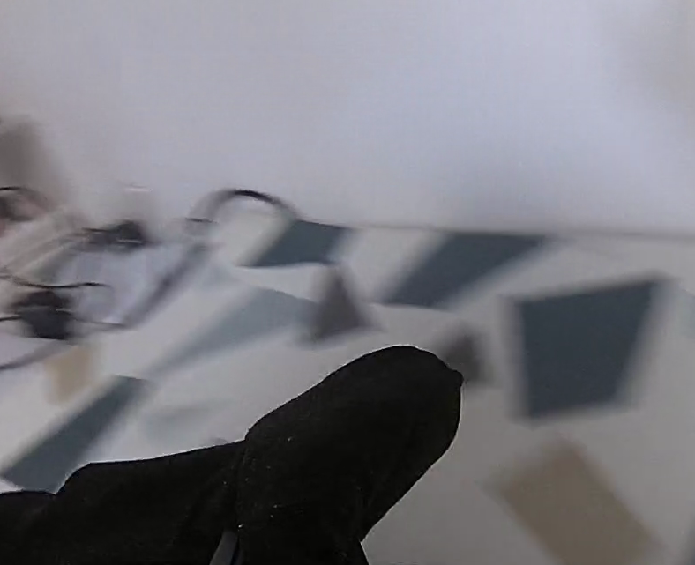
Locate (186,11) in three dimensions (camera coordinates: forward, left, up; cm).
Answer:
(61.5, 15.4, 27.8)

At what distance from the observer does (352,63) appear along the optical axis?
1.782ft

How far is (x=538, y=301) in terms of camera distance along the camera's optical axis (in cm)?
42.3

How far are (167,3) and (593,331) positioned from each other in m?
0.516

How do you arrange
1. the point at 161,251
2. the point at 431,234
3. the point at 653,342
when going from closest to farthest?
the point at 653,342 → the point at 431,234 → the point at 161,251

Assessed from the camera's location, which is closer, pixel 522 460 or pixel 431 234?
pixel 522 460

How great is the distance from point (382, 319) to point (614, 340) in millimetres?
165

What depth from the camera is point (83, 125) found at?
81.8cm

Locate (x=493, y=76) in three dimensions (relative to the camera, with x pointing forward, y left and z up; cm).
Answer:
(47.3, -11.0, 15.7)

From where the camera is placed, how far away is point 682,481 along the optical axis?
0.258m

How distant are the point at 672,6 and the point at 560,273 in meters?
0.203

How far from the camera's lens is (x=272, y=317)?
1.702 feet

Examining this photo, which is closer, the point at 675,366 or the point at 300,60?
the point at 675,366

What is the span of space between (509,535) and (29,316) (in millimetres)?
590

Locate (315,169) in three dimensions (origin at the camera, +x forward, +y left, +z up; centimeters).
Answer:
(63.0, 3.0, 10.9)

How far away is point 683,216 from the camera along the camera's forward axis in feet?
1.406

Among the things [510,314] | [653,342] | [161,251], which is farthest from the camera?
[161,251]

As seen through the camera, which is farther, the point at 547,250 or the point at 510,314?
the point at 547,250

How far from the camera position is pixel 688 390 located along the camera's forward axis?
0.307 meters

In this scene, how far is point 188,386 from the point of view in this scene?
46.8cm

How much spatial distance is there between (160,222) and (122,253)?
0.065 meters

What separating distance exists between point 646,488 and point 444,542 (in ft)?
0.313

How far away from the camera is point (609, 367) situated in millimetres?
343
